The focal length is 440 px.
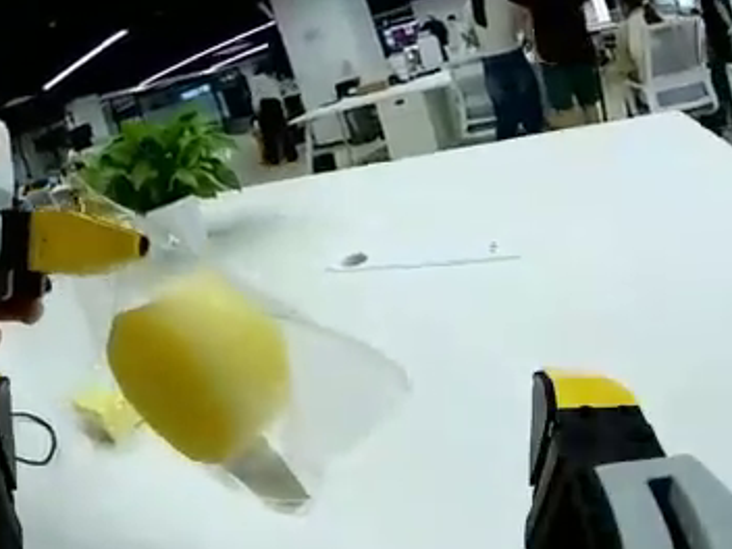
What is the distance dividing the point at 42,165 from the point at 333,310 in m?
5.483

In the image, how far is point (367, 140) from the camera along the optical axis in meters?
4.398

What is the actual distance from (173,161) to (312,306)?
1.512 ft

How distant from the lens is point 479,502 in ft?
0.877

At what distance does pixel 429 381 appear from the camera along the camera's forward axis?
0.394 meters

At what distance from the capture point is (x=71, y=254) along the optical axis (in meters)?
0.149

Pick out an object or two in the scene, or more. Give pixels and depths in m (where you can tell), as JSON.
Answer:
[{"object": "clear plastic bag", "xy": [331, 394]}, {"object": "yellow silicone block", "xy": [198, 367], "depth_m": 0.146}, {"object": "potted plant", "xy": [148, 159], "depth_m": 0.761}, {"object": "black cable", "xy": [30, 439]}, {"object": "white table", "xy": [643, 258], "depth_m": 0.441}]

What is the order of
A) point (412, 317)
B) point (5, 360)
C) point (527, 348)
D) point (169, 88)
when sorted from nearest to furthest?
point (527, 348)
point (412, 317)
point (5, 360)
point (169, 88)

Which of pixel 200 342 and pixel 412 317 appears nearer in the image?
pixel 200 342

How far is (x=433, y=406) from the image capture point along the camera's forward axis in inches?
14.39

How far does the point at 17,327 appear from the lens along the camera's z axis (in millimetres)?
722

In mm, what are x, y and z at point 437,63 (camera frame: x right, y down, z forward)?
(917, -2368, 4614)

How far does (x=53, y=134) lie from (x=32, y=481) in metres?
5.551

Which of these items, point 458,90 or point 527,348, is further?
point 458,90

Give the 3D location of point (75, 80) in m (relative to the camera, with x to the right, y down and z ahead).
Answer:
(-3.614, -2.374, 4.227)

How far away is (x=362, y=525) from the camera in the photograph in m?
0.272

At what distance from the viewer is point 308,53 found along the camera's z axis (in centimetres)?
484.1

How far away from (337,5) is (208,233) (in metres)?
4.712
